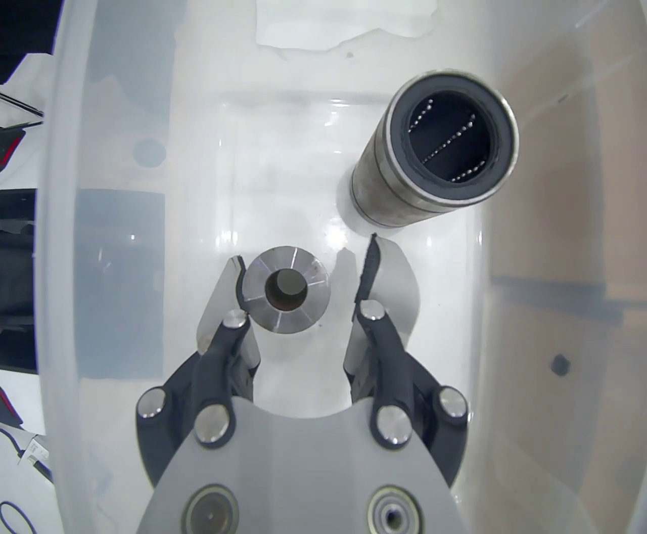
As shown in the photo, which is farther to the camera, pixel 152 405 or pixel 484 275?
pixel 484 275

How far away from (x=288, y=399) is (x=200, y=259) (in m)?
0.11

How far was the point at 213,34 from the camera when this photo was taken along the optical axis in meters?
0.15

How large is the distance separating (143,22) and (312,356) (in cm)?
25.3

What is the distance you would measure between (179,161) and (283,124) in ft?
0.23

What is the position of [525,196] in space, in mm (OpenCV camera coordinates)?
(114, -32, 124)

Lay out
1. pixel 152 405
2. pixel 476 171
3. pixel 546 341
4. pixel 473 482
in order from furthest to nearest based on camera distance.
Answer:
pixel 473 482 > pixel 546 341 > pixel 476 171 > pixel 152 405

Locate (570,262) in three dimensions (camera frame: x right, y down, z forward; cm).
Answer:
(11.5, 0.4, 9.9)

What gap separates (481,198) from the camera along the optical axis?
3.30 inches

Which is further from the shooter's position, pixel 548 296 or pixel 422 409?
pixel 548 296

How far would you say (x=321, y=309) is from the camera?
0.342 feet

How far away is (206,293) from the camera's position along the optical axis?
0.15 metres

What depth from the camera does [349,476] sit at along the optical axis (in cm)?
4.8

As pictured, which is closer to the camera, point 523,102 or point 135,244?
point 523,102

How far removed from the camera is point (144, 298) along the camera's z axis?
15.3 centimetres

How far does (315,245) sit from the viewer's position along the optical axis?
154 mm

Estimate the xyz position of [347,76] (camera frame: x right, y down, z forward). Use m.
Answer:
(0.021, -0.117, 0.154)

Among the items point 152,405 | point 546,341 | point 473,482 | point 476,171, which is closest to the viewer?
point 152,405

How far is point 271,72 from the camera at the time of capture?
153mm

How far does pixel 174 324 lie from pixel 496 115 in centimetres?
19.7

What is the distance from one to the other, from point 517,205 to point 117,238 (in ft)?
0.80

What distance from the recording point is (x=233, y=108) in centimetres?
15.3

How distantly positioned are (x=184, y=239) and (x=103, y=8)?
18.0 cm
